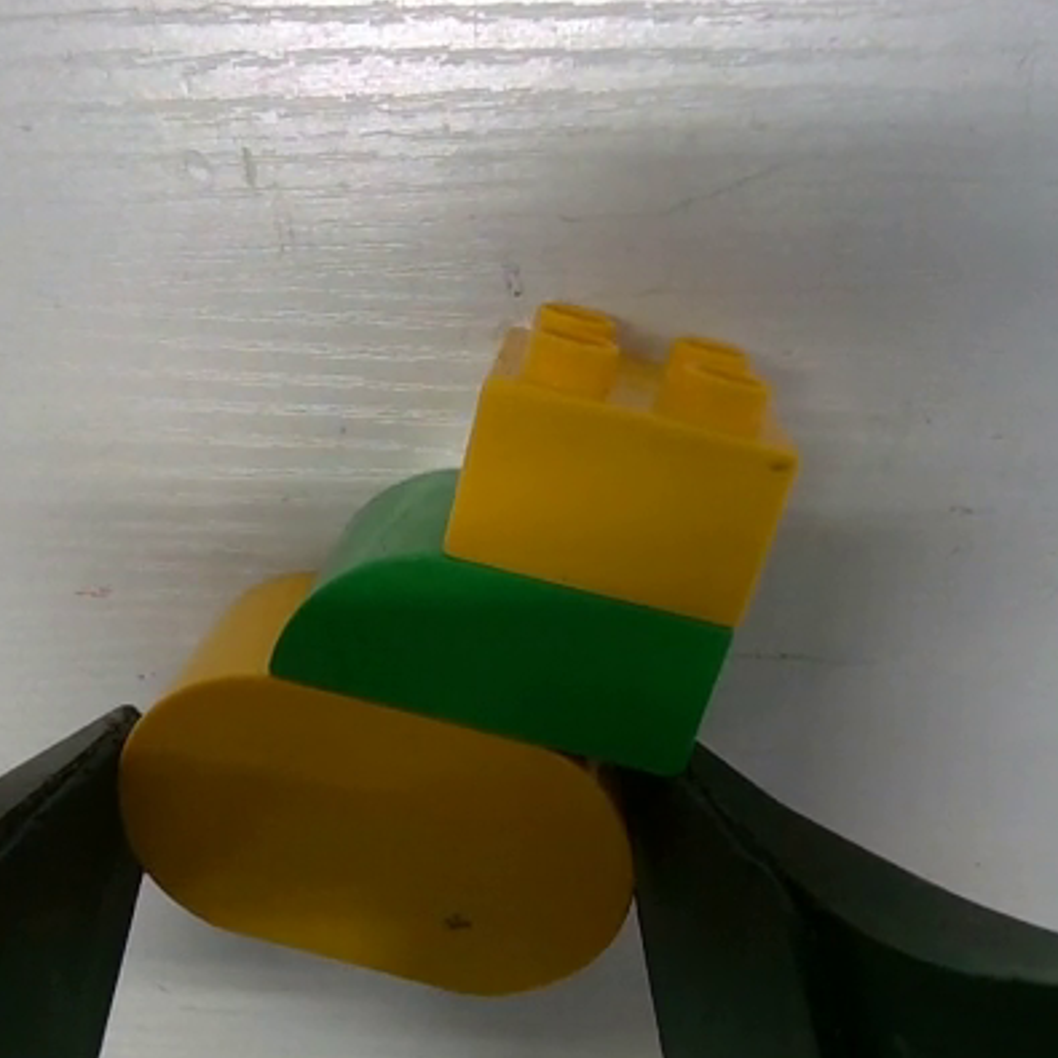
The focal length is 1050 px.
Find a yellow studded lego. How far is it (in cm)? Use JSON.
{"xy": [628, 478], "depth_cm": 9.8}
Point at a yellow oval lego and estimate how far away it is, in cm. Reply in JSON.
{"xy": [317, 820], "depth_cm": 11.9}
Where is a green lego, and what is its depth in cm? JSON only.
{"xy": [413, 630], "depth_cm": 10.8}
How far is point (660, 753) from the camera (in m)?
0.111
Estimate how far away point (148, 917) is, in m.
0.177
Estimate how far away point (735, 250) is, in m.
0.124
